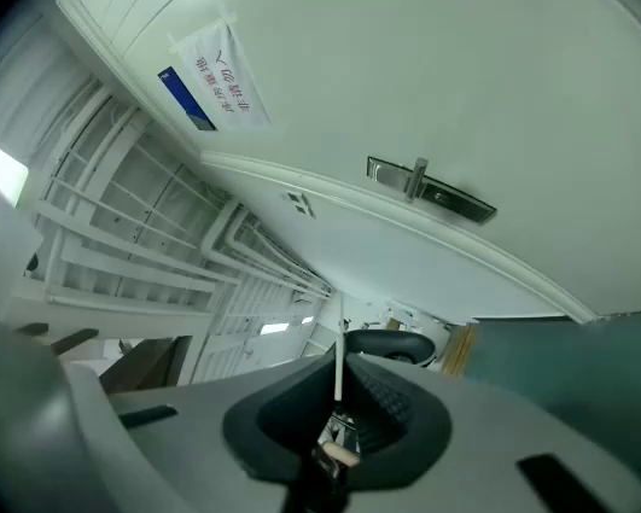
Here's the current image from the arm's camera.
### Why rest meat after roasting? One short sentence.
Resting lets the juices settle so less is lost when the meat is cut.

### Depth of the handle near (x=431, y=190) from the viewer, in cm? Leave out the unit.
35.6

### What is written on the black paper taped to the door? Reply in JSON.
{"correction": "The paper taped to the door is white, not black", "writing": "red Chinese characters"}

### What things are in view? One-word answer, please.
Door

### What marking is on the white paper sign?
It has lines of red Chinese characters printed on it.

